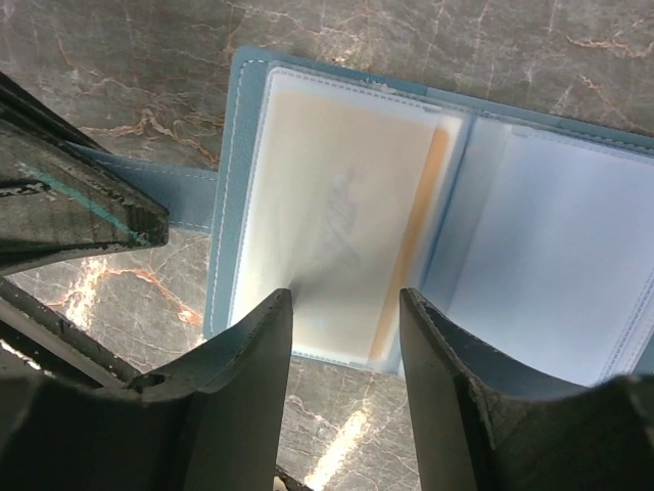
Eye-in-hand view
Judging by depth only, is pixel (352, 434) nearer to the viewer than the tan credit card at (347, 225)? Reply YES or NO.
NO.
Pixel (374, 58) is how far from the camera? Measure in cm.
Approximately 14.2 cm.
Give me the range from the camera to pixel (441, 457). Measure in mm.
Approximately 81 mm.
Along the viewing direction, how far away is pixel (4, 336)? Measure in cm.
Approximately 23.2 cm.
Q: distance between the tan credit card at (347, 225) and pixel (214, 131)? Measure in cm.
Approximately 6.4 cm.
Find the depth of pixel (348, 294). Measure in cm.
Approximately 15.4 cm.
